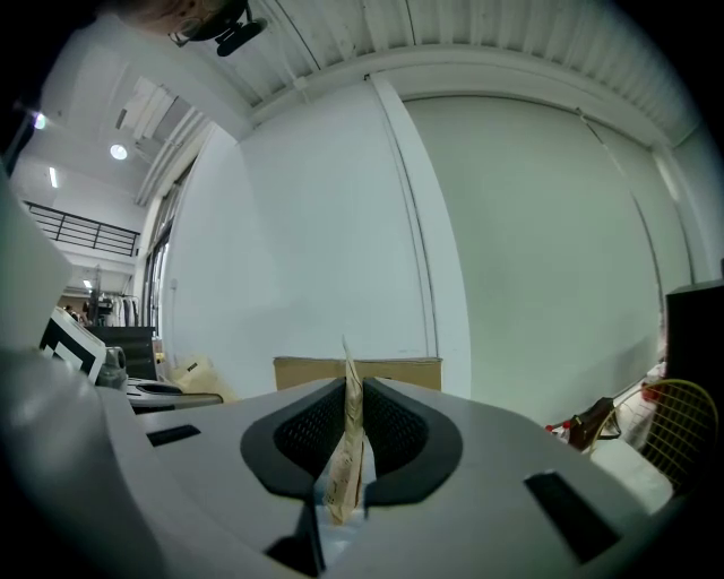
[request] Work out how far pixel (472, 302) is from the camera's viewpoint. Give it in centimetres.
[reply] 57.4cm.
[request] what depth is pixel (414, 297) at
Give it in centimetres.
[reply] 51.2cm.
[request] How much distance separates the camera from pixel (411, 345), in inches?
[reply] 19.5in.
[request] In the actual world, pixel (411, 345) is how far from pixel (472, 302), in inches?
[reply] 11.9in.
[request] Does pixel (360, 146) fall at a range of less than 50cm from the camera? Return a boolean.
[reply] False
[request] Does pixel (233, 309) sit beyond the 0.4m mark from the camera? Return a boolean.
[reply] True
